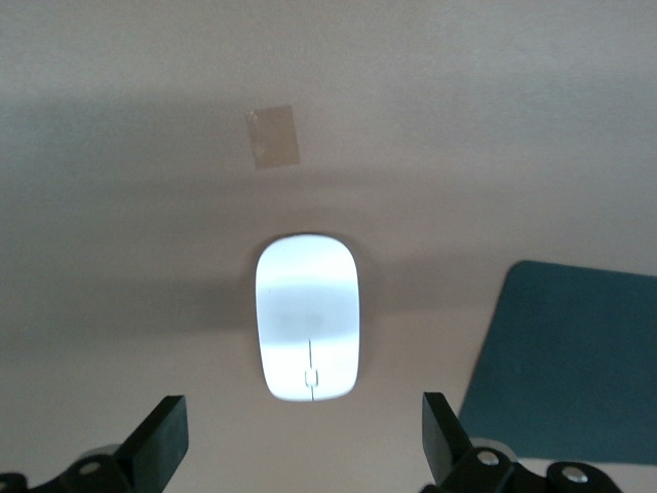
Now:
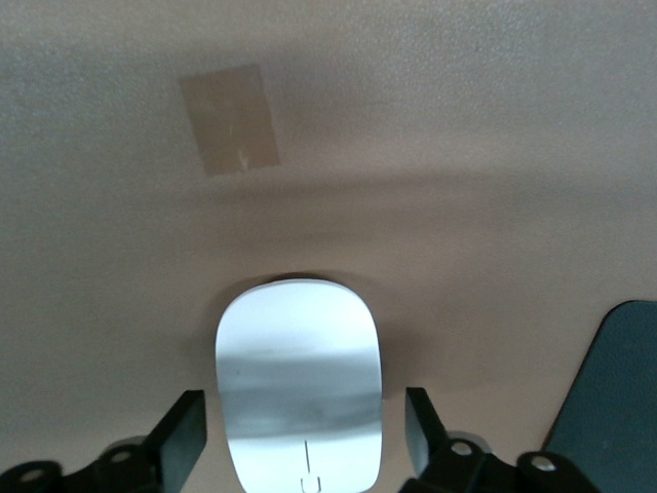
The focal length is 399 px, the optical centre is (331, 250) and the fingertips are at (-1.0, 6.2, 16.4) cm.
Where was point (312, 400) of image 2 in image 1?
[314, 314]
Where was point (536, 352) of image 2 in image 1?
[464, 294]
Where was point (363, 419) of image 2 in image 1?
[348, 329]
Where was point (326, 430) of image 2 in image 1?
[324, 334]
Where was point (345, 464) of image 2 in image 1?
[334, 364]
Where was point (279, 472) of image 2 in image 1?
[290, 365]
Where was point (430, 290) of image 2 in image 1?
[392, 246]
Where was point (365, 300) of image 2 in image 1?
[351, 250]
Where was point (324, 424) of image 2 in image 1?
[322, 330]
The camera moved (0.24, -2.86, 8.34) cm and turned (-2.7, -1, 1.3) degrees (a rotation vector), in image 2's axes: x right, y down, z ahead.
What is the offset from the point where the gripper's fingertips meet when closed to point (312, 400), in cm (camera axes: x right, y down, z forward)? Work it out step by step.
In image 1: (314, 314)
Lens distortion: small
Without the rotation = (314, 314) rotated by (2.7, 1, -1.3) degrees = (322, 295)
Parallax in y = 295 - 400 = -105 px
Pixels from centre = 295 - 250 = 45 px
Depth = (focal length * move down - pixels from centre * move ahead) / parallax = (399 * (-2.86) - 45 * 8.34) / (-105) = (-1141.14 - 375.3) / (-105) = -1516.44 / (-105) = 14.4 cm
Right of the camera = (x - centre x) * depth / focal length = (312 - 331) * 14.4 / 399 = -0.7 cm
Down from the camera = (y - centre y) * depth / focal length = (400 - 250) * 14.4 / 399 = 5.4 cm
From the fingertips = (right, down, depth) - fingertips = (-0.7, 5.4, 14.4) - (-1.0, 6.2, 16.4) = (0.3, -0.8, -2.0) cm
Would the fingertips close on that exact spot? yes
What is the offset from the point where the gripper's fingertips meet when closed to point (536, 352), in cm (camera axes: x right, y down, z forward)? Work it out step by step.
In image 1: (464, 294)
Lens distortion: small
Without the rotation = (464, 294) rotated by (2.7, 1, -1.3) degrees = (472, 272)
Parallax in y = 272 - 352 = -80 px
Pixels from centre = 272 - 250 = 22 px
Depth = (focal length * move down - pixels from centre * move ahead) / parallax = (399 * (-2.86) - 22 * 8.34) / (-80) = (-1141.14 - 183.48) / (-80) = -1324.62 / (-80) = 16.6 cm
Right of the camera = (x - centre x) * depth / focal length = (536 - 331) * 16.6 / 399 = 8.5 cm
Down from the camera = (y - centre y) * depth / focal length = (352 - 250) * 16.6 / 399 = 4.2 cm
From the fingertips = (right, down, depth) - fingertips = (8.5, 4.2, 16.6) - (-1.0, 6.2, 16.4) = (9.5, -2.0, 0.2) cm
Would the fingertips close on that exact spot? no
